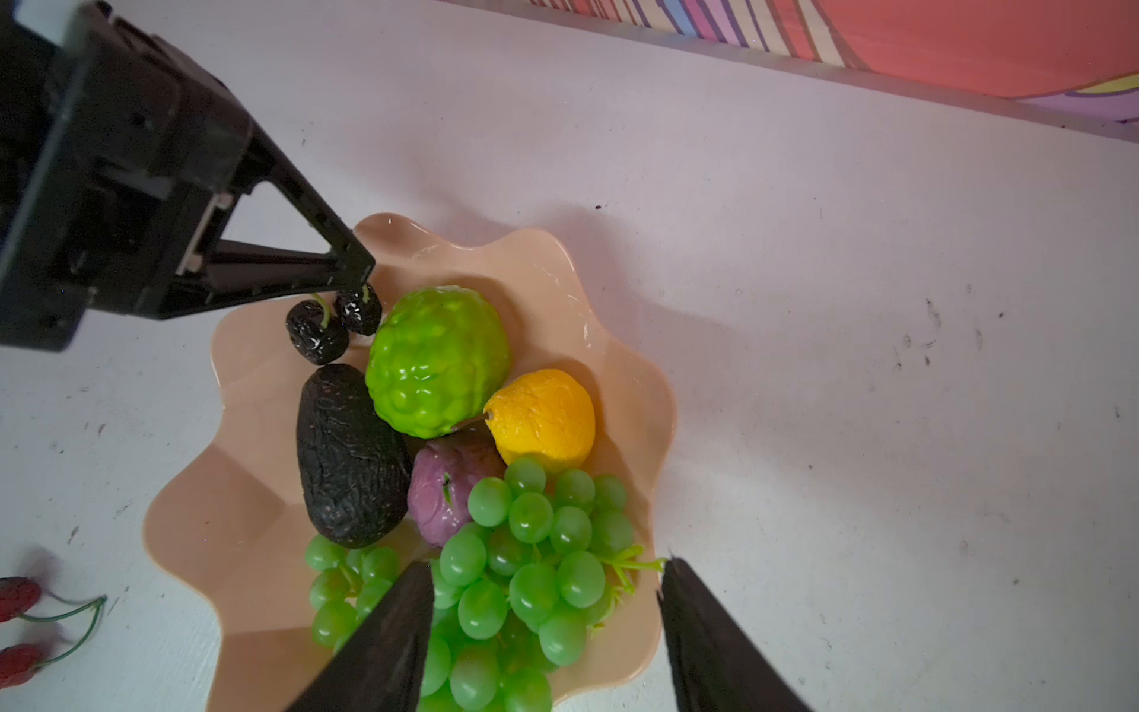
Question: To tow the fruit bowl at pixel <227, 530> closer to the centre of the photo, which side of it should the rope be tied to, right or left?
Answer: Right.

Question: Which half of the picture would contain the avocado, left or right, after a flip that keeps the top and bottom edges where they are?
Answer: Right.

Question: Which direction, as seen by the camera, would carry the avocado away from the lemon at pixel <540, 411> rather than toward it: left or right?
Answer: Left.

